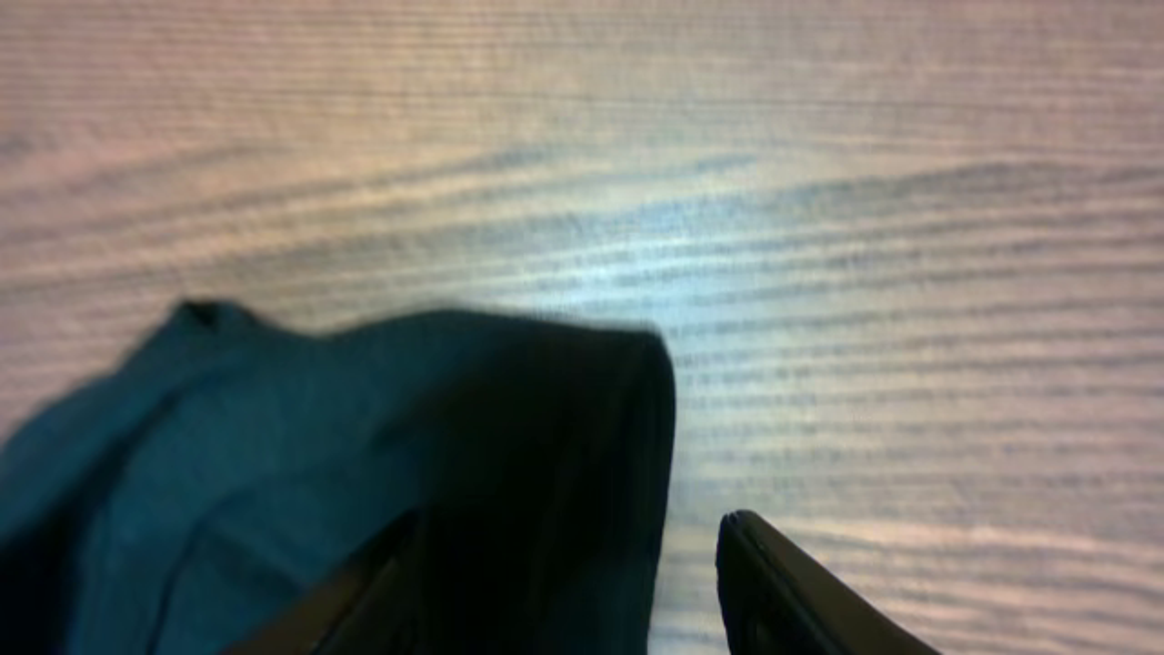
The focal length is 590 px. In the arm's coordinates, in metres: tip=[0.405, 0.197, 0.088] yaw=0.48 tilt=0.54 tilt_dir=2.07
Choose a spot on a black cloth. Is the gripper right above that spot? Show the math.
Black cloth: at (208, 475)
Spot straight below the gripper: (581, 470)
Error right in the picture ≈ -0.119 m
Error up in the picture ≈ -0.003 m
Picture right, in the arm's axes = (cos(yaw), sin(yaw)) = (cos(0.48), sin(0.48)) = (0.887, 0.462)
Picture up, in the arm's axes = (-sin(yaw), cos(yaw)) = (-0.462, 0.887)
Move = error right × picture right + error up × picture up = -0.119 × (0.887, 0.462) + (-0.003) × (-0.462, 0.887) = (-0.104, -0.058) m
New position = tip + move = (0.405, 0.197) + (-0.104, -0.058) = (0.301, 0.139) m
Distance to move = √((-0.104)² + (-0.058)²) = 0.119 m
Lined up (within 0.02 m)? 0.119 ≥ 0.02, so no
